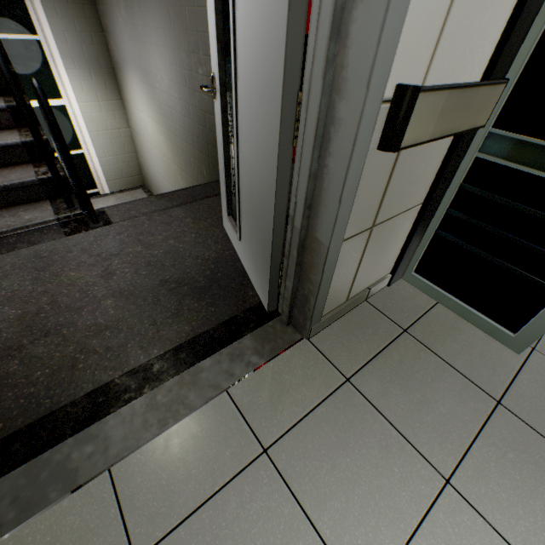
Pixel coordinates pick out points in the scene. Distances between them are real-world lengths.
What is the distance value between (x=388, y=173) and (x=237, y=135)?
2.51ft

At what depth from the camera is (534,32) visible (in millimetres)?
1027

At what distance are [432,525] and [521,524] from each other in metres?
0.33

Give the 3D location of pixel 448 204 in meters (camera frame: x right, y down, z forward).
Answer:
(0.97, -0.37, 1.50)

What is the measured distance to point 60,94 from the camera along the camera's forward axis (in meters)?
4.94

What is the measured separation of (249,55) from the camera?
3.42 ft

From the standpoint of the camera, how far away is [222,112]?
1534 mm

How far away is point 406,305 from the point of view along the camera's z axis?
172 centimetres

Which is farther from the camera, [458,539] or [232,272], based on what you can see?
[232,272]

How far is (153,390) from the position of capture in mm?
1238

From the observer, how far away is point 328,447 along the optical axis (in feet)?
3.64

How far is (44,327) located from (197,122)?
2775 millimetres

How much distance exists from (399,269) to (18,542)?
2.06m

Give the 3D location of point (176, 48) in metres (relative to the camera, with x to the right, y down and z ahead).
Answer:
(-1.05, -2.45, 2.99)

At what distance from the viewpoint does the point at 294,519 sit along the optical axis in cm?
94

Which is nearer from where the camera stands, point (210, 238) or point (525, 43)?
point (525, 43)

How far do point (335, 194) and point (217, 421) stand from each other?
1031 millimetres

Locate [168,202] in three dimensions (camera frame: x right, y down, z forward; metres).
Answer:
(-0.96, -0.65, 2.51)

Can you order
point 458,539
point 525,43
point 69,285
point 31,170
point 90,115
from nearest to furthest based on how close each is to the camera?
point 458,539, point 525,43, point 69,285, point 31,170, point 90,115

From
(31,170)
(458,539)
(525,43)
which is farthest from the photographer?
(31,170)

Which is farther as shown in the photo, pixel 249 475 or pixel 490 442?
pixel 490 442

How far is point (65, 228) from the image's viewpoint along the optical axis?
6.57 ft

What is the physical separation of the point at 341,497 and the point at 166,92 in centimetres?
447
